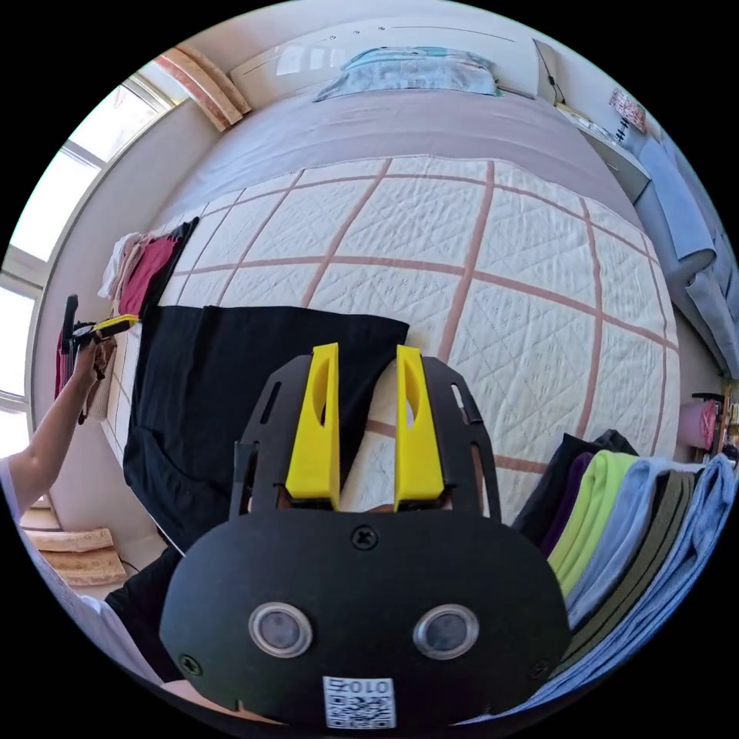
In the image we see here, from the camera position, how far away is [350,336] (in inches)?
9.31

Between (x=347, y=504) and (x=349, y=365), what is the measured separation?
15.1 cm

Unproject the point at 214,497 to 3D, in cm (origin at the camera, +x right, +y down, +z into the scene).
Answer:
(-24.1, 18.5, 25.0)

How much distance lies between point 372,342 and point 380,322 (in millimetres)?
23

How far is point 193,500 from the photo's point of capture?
0.256m

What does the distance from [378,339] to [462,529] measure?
0.658 ft

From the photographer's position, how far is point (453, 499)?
0.058 m

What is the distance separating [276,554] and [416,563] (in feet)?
0.113

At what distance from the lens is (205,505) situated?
0.817ft

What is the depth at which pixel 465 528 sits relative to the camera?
0.147 feet

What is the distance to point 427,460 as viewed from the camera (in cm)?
6.8

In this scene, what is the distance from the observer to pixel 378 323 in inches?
9.09

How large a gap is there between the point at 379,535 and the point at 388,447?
0.529 ft

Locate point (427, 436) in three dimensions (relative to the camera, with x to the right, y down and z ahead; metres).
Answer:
(0.021, 0.021, 0.075)

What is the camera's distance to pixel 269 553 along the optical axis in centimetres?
3.9

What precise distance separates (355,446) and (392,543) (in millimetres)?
169

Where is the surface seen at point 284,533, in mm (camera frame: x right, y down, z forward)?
(-22, 40, 44)

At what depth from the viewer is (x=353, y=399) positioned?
0.215 m
